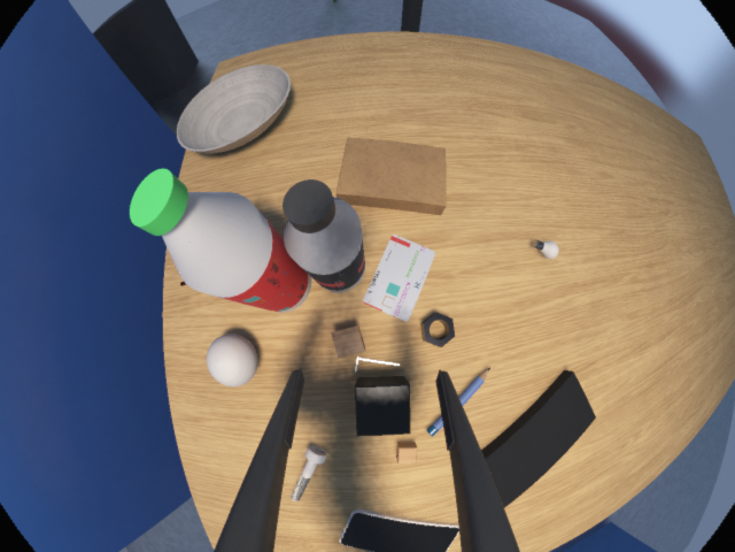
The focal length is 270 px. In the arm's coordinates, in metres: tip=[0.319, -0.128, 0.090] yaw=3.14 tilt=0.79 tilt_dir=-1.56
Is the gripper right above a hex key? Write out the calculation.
Hex key: pixel (371, 360)
Spot straight below the gripper: (371, 354)
Gap right in the picture ≈ 0.000 m
Gap up in the picture ≈ -0.007 m
Picture right, in the arm's axes = (cos(yaw), sin(yaw)) = (cos(3.14), sin(3.14)) = (-1.000, 0.002)
Picture up, in the arm's axes = (-sin(yaw), cos(yaw)) = (-0.002, -1.000)
Move = gap right · picture right + gap up · picture up = 0.000 · (-1.000, 0.002) + (-0.007) · (-0.002, -1.000) = (0.000, 0.007) m
Target = tip + move = (0.319, -0.128) + (0.000, 0.007) = (0.319, -0.121) m
Length of the move = √(0.000² + 0.007²) = 0.007 m
Lined up (within 0.02 m)? 0.007 < 0.02, so yes
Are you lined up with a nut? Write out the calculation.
Nut: pixel (447, 329)
Spot straight below the gripper: (371, 354)
Gap right in the picture ≈ 0.080 m
Gap up in the picture ≈ 0.025 m
Picture right, in the arm's axes = (cos(yaw), sin(yaw)) = (cos(3.14), sin(3.14)) = (-1.000, 0.002)
Picture up, in the arm's axes = (-sin(yaw), cos(yaw)) = (-0.002, -1.000)
Move = gap right · picture right + gap up · picture up = 0.080 · (-1.000, 0.002) + 0.025 · (-0.002, -1.000) = (-0.080, -0.025) m
Target = tip + move = (0.319, -0.128) + (-0.080, -0.025) = (0.239, -0.153) m
Length of the move = √((-0.080)² + (-0.025)²) = 0.084 m
Lined up (within 0.02 m)? 0.084 ≥ 0.02, so no
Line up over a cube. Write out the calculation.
Cube: pixel (383, 406)
Spot straight below the gripper: (371, 354)
Gap right in the picture ≈ 0.011 m
Gap up in the picture ≈ -0.045 m
Picture right, in the arm's axes = (cos(yaw), sin(yaw)) = (cos(3.14), sin(3.14)) = (-1.000, 0.002)
Picture up, in the arm's axes = (-sin(yaw), cos(yaw)) = (-0.002, -1.000)
Move = gap right · picture right + gap up · picture up = 0.011 · (-1.000, 0.002) + (-0.045) · (-0.002, -1.000) = (-0.011, 0.045) m
Target = tip + move = (0.319, -0.128) + (-0.011, 0.045) = (0.308, -0.083) m
Length of the move = √((-0.011)² + 0.045²) = 0.046 m
Already lined up (within 0.02 m)? 0.046 ≥ 0.02, so no
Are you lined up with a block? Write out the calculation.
Block: pixel (348, 342)
Spot straight below the gripper: (371, 354)
Gap right in the picture ≈ -0.022 m
Gap up in the picture ≈ 0.014 m
Picture right, in the arm's axes = (cos(yaw), sin(yaw)) = (cos(3.14), sin(3.14)) = (-1.000, 0.002)
Picture up, in the arm's axes = (-sin(yaw), cos(yaw)) = (-0.002, -1.000)
Move = gap right · picture right + gap up · picture up = -0.022 · (-1.000, 0.002) + 0.014 · (-0.002, -1.000) = (0.022, -0.014) m
Target = tip + move = (0.319, -0.128) + (0.022, -0.014) = (0.341, -0.142) m
Length of the move = √(0.022² + (-0.014)²) = 0.026 m
Lined up (within 0.02 m)? 0.026 ≥ 0.02, so no
